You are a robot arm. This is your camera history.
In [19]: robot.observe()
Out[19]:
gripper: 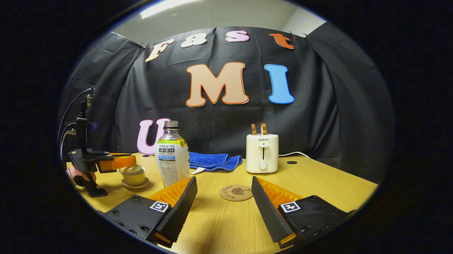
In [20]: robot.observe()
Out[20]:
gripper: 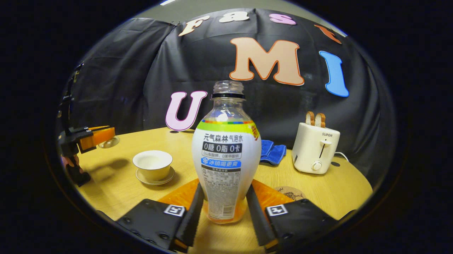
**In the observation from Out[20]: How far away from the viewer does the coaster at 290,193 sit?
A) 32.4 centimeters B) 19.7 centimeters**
B) 19.7 centimeters

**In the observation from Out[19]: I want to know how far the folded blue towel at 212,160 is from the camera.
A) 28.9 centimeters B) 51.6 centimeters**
B) 51.6 centimeters

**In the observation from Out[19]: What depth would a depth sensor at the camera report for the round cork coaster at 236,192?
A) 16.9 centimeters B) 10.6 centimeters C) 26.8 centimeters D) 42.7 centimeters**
C) 26.8 centimeters

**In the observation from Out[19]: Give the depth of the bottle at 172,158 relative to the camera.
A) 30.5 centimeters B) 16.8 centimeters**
B) 16.8 centimeters

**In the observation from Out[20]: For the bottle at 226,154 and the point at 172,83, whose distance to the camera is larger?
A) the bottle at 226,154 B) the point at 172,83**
B) the point at 172,83

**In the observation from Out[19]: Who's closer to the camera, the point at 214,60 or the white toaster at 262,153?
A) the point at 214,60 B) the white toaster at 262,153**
B) the white toaster at 262,153

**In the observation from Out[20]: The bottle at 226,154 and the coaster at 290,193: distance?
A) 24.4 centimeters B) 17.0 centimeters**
A) 24.4 centimeters

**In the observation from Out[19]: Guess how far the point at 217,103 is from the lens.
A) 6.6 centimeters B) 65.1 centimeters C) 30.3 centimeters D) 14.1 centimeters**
B) 65.1 centimeters

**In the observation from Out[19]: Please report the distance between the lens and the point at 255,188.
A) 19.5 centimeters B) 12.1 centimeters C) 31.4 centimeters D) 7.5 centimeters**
B) 12.1 centimeters

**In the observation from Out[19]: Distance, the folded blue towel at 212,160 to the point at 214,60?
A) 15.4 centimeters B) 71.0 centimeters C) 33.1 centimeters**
B) 71.0 centimeters

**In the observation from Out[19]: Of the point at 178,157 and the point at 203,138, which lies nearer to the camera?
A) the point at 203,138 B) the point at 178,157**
B) the point at 178,157

